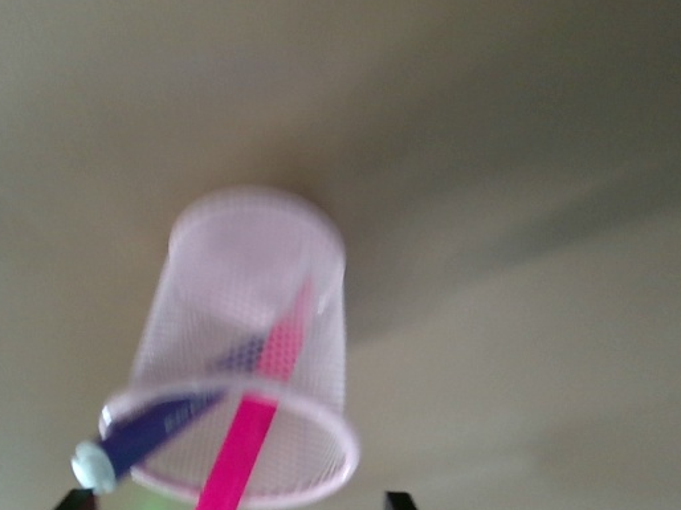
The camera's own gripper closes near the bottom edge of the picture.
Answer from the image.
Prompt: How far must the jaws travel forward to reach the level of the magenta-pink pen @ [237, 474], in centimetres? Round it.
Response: 3 centimetres.

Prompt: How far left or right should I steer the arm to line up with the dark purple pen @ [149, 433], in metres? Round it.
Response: 0.03 metres to the left.

